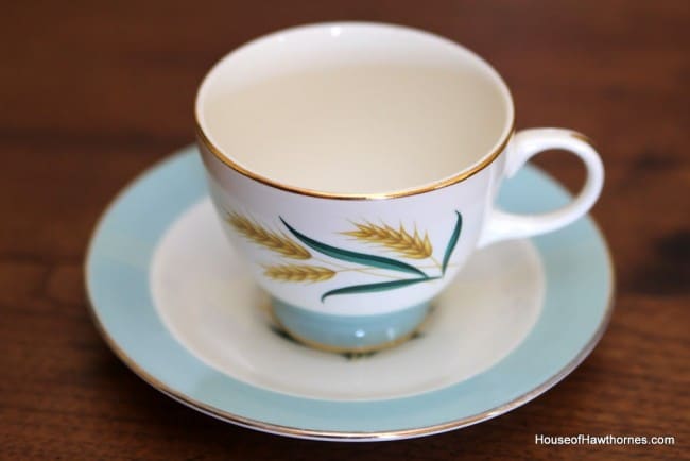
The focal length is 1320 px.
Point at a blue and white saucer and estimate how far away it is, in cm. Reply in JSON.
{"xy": [315, 390], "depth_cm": 35.3}
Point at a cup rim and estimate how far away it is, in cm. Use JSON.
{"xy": [357, 197], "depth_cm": 33.0}
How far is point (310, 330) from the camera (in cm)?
37.8
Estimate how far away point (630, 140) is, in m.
0.471
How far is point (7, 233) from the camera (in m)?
0.422
